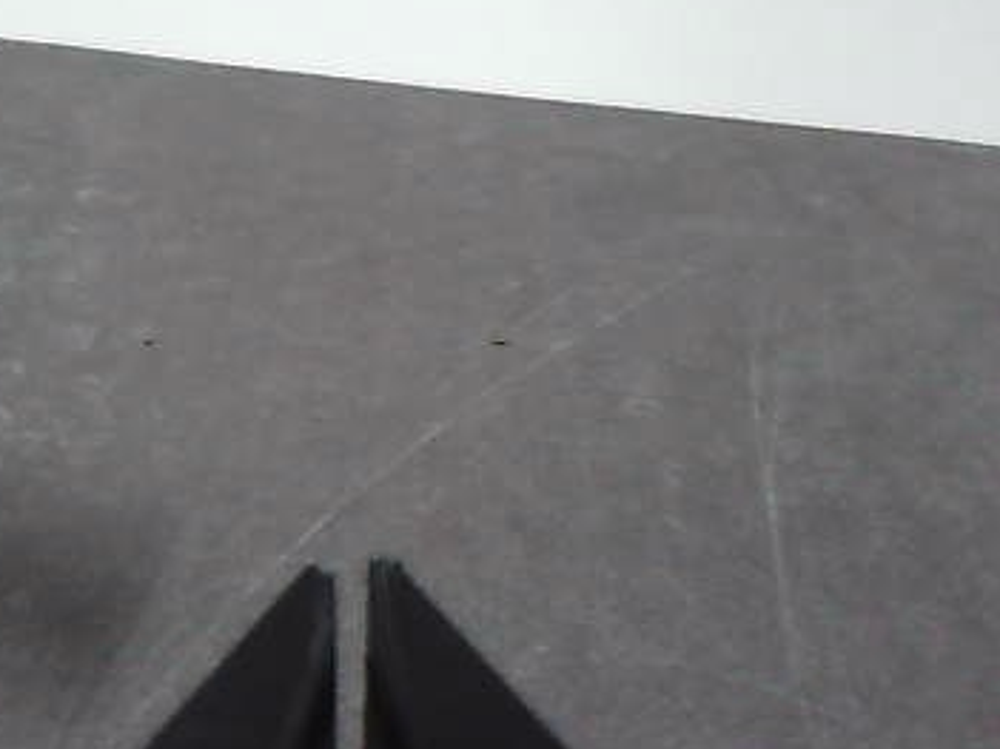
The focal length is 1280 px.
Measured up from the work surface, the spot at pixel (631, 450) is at 0.00 meters.
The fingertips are 0.14 meters off the work surface.
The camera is 0.23 meters above the work surface.
